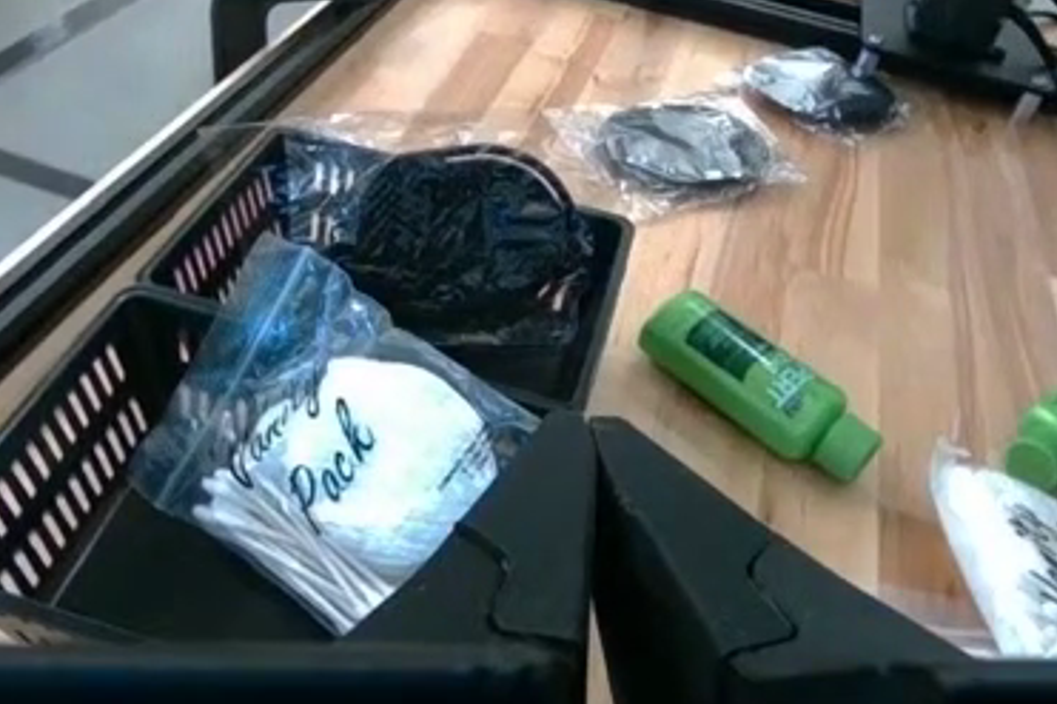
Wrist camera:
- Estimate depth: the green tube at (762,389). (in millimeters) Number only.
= 361
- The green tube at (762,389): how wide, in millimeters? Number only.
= 35
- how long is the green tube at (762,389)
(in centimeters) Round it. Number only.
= 10
